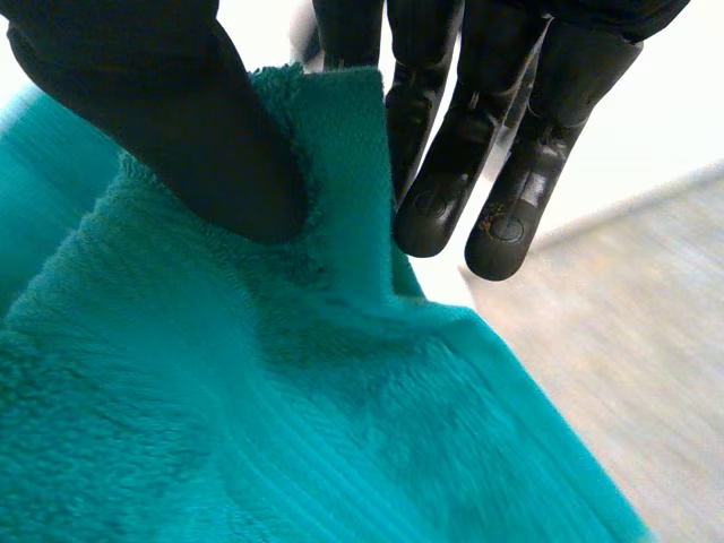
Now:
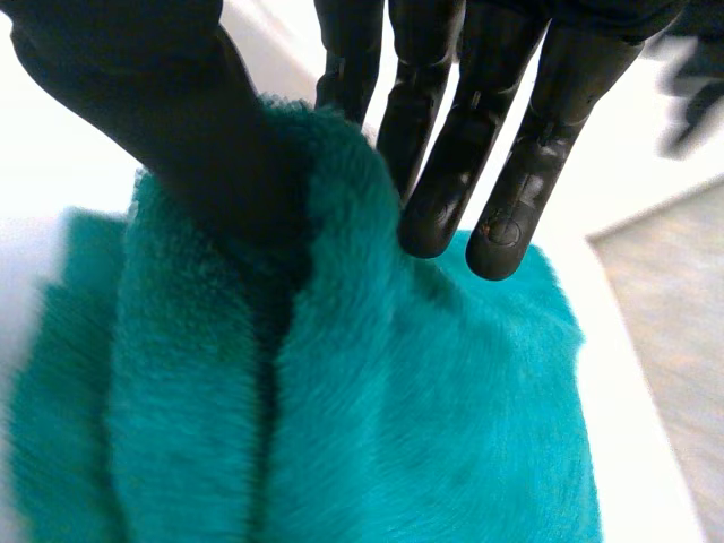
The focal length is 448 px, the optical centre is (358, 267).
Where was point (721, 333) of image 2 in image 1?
[559, 366]
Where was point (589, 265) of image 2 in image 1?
[455, 294]
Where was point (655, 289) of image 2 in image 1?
[511, 322]
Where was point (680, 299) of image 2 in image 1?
[530, 332]
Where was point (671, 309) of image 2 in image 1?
[522, 342]
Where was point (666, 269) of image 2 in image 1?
[522, 304]
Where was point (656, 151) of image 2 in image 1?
hidden
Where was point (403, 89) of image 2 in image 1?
on the gripper
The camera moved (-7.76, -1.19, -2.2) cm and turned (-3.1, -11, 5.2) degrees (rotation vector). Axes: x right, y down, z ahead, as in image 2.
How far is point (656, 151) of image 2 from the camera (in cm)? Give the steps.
In image 1: hidden, so can't triangulate
Depth by eye ≈ 69.4 cm
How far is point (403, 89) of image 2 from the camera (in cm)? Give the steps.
In image 1: it moves with the camera, so can't triangulate
Depth by eye ≈ 14.3 cm
